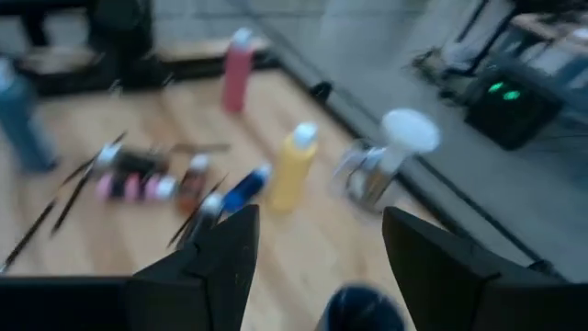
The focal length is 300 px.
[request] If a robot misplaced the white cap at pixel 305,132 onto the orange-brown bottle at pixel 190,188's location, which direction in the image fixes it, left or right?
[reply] Right.
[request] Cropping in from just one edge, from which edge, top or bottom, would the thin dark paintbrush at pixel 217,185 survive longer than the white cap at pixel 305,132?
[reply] Top.
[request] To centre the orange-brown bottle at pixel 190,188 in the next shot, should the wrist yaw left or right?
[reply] Left.
